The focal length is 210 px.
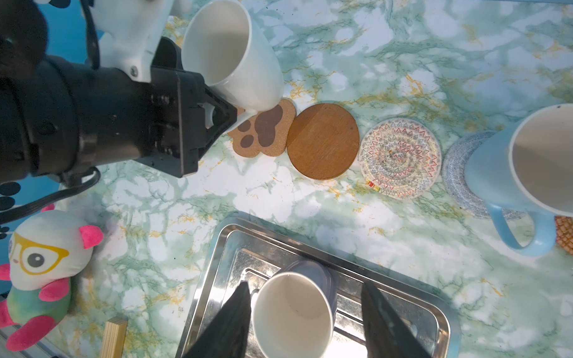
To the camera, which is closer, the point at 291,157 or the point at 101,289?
the point at 291,157

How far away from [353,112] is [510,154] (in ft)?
0.619

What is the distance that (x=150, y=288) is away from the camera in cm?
37.8

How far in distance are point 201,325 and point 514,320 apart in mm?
415

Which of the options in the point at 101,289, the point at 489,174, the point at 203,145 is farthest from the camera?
the point at 101,289

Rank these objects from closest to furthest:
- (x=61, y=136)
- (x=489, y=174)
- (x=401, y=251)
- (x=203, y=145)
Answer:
1. (x=61, y=136)
2. (x=203, y=145)
3. (x=489, y=174)
4. (x=401, y=251)

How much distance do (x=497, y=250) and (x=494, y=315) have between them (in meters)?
0.070

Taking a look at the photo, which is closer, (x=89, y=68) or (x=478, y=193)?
(x=89, y=68)

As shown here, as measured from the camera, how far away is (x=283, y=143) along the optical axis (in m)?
0.334

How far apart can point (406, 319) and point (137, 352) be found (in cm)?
42.2

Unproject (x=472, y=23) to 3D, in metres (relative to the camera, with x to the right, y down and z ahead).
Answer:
(0.268, -0.209, 0.281)

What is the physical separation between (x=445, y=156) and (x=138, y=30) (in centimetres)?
33.9

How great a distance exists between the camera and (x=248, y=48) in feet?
0.614

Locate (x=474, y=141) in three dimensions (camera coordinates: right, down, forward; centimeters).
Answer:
(24.6, -4.6, 25.8)

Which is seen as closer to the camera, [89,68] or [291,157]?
[89,68]

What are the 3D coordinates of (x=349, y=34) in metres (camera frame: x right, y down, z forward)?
(0.103, -0.219, 0.331)

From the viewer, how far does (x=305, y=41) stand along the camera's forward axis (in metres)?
0.351

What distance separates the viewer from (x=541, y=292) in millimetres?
226

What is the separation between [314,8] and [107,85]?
13.97 inches

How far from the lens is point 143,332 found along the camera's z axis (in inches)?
14.63

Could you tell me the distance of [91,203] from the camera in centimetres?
43.8

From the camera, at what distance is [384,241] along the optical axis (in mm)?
280

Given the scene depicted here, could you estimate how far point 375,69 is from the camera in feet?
1.024
